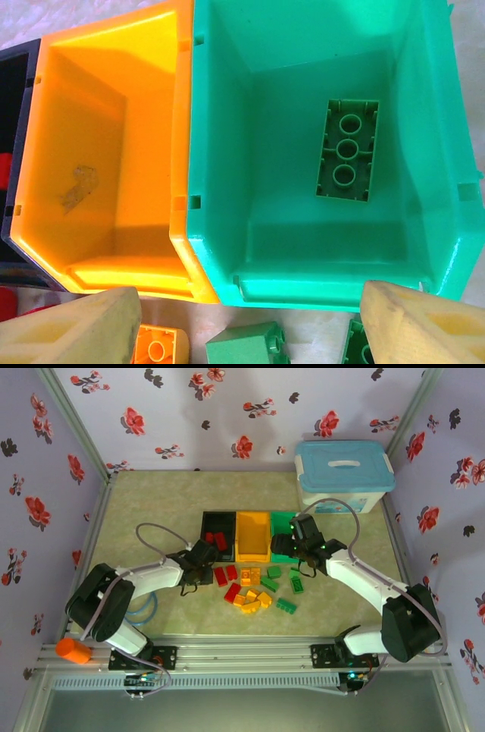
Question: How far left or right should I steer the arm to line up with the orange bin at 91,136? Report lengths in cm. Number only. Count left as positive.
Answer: 12.3

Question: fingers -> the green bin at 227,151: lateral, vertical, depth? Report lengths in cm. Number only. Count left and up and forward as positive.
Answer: [1.2, 1.4, 10.0]

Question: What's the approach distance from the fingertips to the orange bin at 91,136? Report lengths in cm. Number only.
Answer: 15.7

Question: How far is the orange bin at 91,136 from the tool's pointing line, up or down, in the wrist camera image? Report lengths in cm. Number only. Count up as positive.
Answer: 0.8

